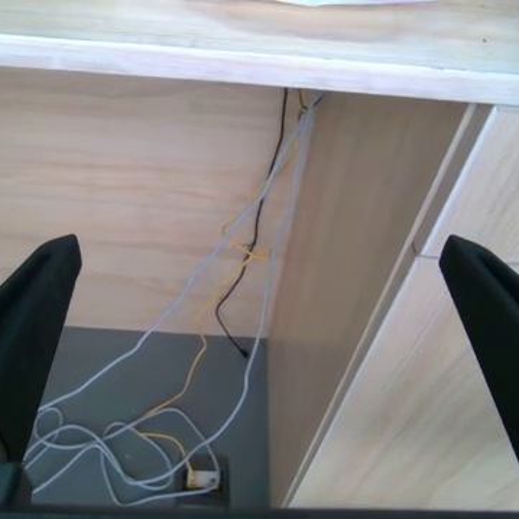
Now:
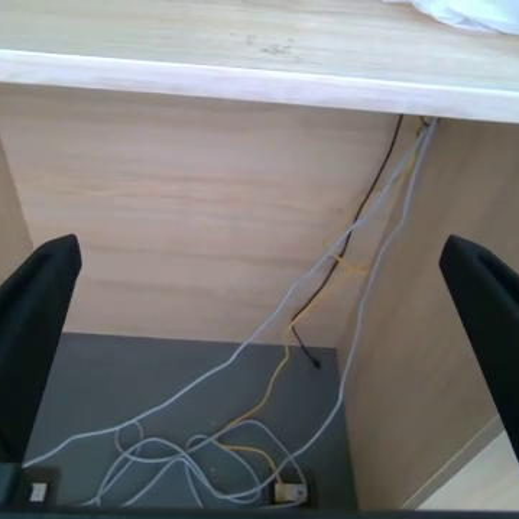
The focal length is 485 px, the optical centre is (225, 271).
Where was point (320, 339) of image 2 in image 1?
[242, 328]
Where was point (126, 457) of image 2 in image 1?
[42, 444]
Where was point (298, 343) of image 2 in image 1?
[223, 333]
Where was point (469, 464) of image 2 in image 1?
[323, 445]
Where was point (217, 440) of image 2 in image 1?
[135, 427]
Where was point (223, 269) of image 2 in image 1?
[140, 257]
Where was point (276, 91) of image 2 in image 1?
out of view
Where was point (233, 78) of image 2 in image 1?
out of view
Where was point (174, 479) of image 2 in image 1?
[87, 465]
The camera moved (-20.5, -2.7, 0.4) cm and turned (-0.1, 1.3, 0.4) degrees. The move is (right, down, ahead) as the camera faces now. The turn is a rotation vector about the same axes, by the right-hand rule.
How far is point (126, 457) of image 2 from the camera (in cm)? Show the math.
Same point in image 1: (42, 444)
Lens distortion: small
Without the rotation = (42, 444) rotated by (0.1, -1.3, -0.4) degrees = (31, 446)
Disparity in x = 31 - 126 = -95 px
Pixels from centre = 31 - 225 = -194 px
Depth = (focal length * move right - pixels from centre * move ahead) / disparity = (485 * (-20.5) - (-194) * 0.4) / (-95) = (-9942.5 - (-77.6)) / (-95) = -9864.9 / (-95) = 103.8 cm
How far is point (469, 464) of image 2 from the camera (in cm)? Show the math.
Same point in image 1: (323, 445)
Lens distortion: small
Without the rotation = (323, 445) rotated by (0.1, -1.3, -0.4) degrees = (313, 443)
Disparity in x = 313 - 469 = -156 px
Pixels from centre = 313 - 225 = 88 px
Depth = (focal length * move right - pixels from centre * move ahead) / disparity = (485 * (-20.5) - 88 * 0.4) / (-156) = (-9942.5 - 35.2) / (-156) = -9977.7 / (-156) = 64.0 cm
